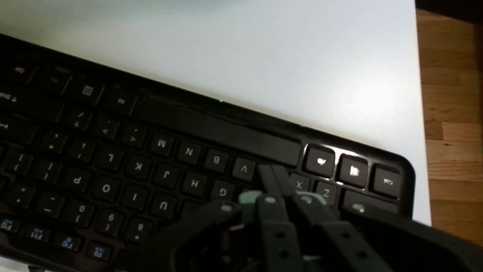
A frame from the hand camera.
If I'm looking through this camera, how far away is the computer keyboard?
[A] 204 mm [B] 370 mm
A
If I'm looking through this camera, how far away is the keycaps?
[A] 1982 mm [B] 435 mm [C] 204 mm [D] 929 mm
C
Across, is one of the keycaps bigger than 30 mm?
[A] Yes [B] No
B
